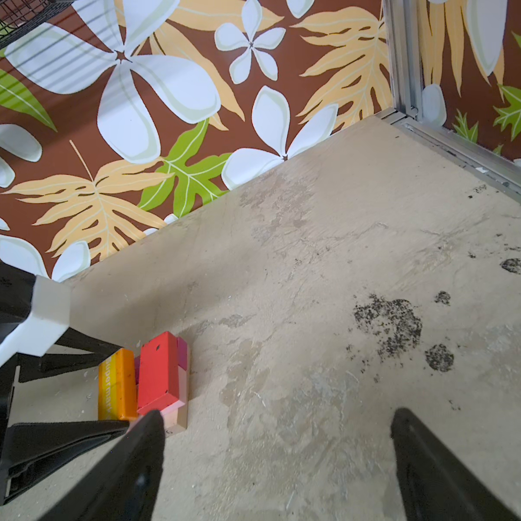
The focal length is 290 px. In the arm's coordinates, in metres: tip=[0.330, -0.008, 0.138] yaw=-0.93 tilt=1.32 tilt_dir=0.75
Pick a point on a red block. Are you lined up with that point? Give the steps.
Red block: pixel (159, 391)
Where the gripper would land if lowered straight down: (357, 506)
Gap right in the image ≈ -0.130 m
Gap up in the image ≈ 0.068 m
Image right, in the arm's axes = (cos(yaw), sin(yaw)) = (cos(-0.93), sin(-0.93)) = (0.598, -0.802)
Image up, in the arm's axes = (-sin(yaw), cos(yaw)) = (0.802, 0.598)
Move = gap right · image right + gap up · image up = -0.130 · (0.598, -0.802) + 0.068 · (0.802, 0.598) = (-0.023, 0.145) m
Goal = tip + move = (0.330, -0.008) + (-0.023, 0.145) = (0.307, 0.137) m
Distance to move = √((-0.023)² + 0.145²) = 0.147 m
Lined up (within 0.02 m)? 0.147 ≥ 0.02, so no
